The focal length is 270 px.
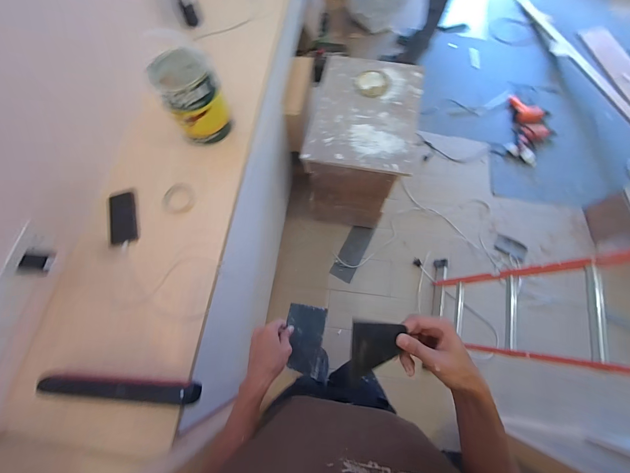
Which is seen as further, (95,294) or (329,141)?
(329,141)

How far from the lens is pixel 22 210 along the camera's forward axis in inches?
25.05

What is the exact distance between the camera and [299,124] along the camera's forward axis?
57.14 inches

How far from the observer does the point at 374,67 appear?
52.23 inches

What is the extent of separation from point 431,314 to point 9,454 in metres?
1.54

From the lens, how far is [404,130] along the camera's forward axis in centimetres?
119.5

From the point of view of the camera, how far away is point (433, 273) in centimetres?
154.1

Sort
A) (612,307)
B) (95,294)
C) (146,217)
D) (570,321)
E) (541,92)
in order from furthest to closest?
(541,92) > (612,307) > (570,321) > (146,217) > (95,294)

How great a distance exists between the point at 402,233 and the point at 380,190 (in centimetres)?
37.3

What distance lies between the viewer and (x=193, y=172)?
842 mm

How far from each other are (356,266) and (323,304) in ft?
0.97

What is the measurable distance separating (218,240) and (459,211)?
157.9 cm

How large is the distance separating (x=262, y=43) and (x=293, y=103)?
328 mm

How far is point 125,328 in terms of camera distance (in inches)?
27.25

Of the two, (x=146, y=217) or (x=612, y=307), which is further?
(x=612, y=307)

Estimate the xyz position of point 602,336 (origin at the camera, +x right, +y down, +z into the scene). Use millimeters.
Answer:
(832, 289, 794)

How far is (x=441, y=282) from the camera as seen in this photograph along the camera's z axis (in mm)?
1498

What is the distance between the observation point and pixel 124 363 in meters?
0.66

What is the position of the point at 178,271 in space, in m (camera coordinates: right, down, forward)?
(-0.367, 0.093, 0.739)

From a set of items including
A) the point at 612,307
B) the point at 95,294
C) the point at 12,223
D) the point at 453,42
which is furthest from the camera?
the point at 453,42

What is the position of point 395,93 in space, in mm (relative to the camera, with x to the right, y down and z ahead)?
(368, -656, 1260)

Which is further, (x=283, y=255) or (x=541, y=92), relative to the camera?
(x=541, y=92)

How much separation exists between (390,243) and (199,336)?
3.947ft
